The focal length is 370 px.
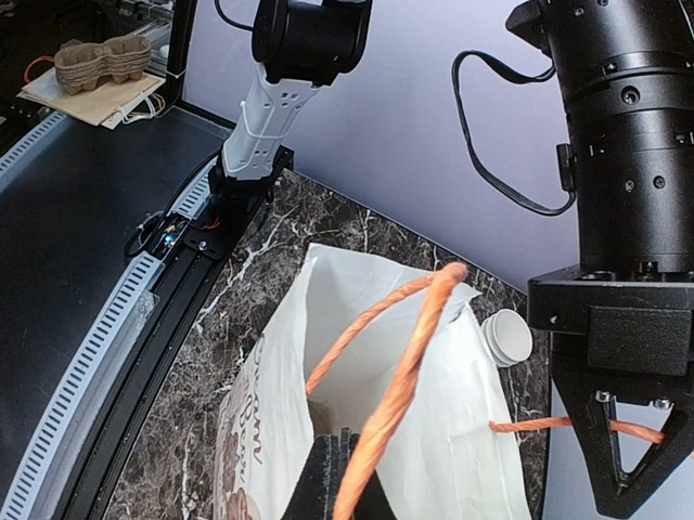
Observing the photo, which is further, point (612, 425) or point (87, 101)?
point (87, 101)

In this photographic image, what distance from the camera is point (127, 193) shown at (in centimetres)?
55.5

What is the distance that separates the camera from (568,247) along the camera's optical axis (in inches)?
29.03

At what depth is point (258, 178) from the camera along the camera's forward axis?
488mm

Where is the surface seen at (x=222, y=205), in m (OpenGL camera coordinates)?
(-0.179, 0.087, -0.560)

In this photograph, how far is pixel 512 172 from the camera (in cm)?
64.4

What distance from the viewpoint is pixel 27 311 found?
39.7 cm

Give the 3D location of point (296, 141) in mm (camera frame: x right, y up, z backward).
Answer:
(-81, 238, -714)

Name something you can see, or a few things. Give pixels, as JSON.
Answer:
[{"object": "bag", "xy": [271, 412]}]

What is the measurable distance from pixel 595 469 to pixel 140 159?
2.377ft

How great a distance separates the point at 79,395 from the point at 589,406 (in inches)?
20.49

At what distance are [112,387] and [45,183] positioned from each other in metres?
0.38

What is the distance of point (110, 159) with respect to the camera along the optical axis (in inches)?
22.54

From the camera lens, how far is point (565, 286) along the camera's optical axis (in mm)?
80

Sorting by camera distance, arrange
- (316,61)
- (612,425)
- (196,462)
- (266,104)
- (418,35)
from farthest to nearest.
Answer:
1. (418,35)
2. (196,462)
3. (266,104)
4. (316,61)
5. (612,425)

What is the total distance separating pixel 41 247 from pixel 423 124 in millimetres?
670

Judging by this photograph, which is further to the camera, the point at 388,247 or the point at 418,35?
the point at 388,247

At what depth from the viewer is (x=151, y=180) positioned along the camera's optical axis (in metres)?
0.59
